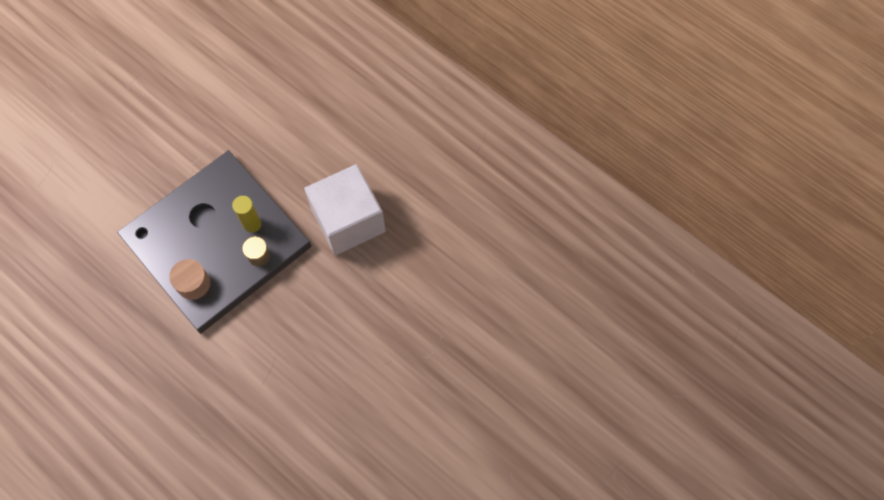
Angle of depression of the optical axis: 70 deg
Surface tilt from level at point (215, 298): 0 deg
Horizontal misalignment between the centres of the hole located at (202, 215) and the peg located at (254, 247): 2 in
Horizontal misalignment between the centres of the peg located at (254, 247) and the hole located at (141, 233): 3 in
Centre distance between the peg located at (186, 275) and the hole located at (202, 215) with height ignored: 2 in
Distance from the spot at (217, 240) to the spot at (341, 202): 3 in
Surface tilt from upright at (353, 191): 90 deg
